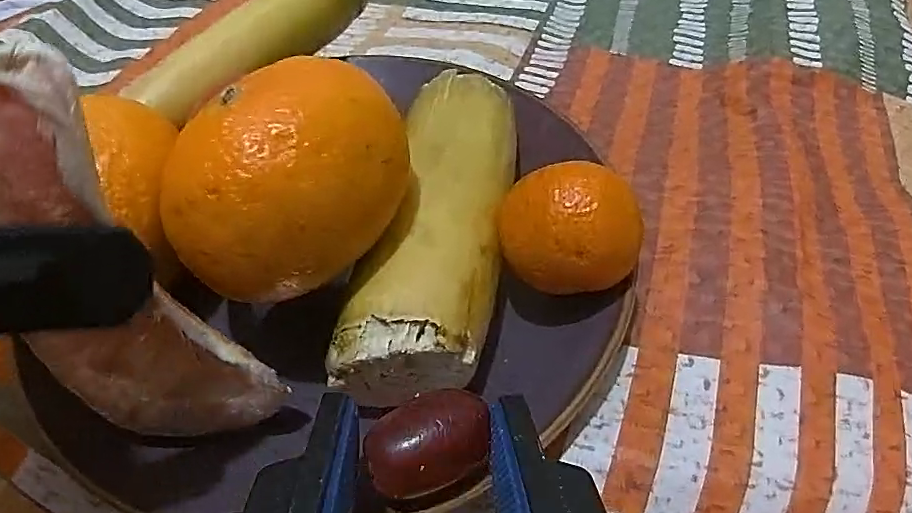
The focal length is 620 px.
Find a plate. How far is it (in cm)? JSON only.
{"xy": [586, 392], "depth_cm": 13.8}
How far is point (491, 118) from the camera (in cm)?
18.2
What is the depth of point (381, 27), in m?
0.315
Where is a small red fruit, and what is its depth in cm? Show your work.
Pixel: (424, 441)
Opposite edges: (414, 398), (446, 495)
Span in the image = sqrt((446 - 414)^2 + (495 - 398)^2) = 102 px
True span: about 2.1 cm
Depth = focal length * true span / span in the image = 620 * 2.1 / 102 = 12.8 cm
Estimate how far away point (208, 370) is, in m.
0.127
